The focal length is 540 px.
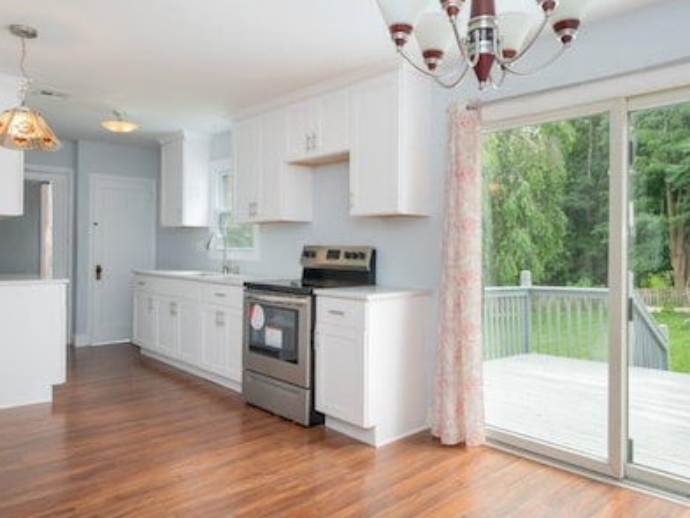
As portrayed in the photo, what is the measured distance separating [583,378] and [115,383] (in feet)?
12.2

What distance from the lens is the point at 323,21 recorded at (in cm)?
294

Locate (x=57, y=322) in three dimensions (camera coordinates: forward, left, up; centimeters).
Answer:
(413, 228, -50)

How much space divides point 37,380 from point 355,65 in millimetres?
3341

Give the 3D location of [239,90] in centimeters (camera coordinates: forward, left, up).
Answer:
(423, 85, 135)

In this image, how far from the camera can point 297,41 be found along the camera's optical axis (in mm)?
3206

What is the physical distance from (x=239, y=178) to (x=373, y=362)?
7.56ft

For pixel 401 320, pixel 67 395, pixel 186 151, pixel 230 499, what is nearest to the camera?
pixel 230 499

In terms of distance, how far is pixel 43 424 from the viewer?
3.56 meters

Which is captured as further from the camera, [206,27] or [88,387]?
[88,387]

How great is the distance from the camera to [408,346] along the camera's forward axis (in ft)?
11.9

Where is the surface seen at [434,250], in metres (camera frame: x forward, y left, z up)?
(3.71, -0.60, 0.06)

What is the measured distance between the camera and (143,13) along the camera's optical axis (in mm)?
2772

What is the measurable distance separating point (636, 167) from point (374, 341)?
5.71 ft

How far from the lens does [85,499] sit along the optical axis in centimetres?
252

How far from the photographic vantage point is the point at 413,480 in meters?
2.88

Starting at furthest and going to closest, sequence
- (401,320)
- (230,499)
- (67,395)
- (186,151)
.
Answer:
(186,151) → (67,395) → (401,320) → (230,499)

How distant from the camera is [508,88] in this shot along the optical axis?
11.0 ft

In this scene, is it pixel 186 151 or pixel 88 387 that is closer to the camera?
pixel 88 387

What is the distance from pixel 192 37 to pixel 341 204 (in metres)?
1.73

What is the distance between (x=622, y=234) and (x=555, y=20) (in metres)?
1.67

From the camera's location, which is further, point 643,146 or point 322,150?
point 322,150

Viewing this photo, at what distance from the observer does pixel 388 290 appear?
3.67 m
